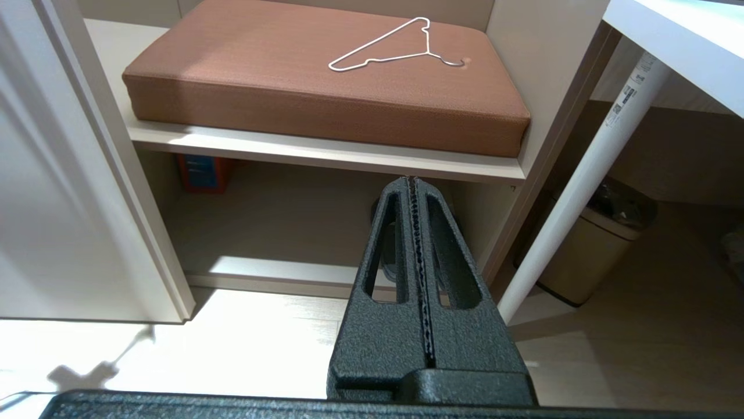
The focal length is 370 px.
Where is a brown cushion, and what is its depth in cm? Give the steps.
Location: (233, 73)
Edge pixels: (141, 53), (517, 92)
Apparent span = √((517 - 141)² + (92 - 53)²) = 378 px
True span ≈ 66.0 cm
Depth = focal length × true span / apparent span = 370 × 66.0 / 378 = 64.6 cm
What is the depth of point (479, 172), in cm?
64.2
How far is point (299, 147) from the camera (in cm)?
63.8
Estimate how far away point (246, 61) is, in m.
0.640
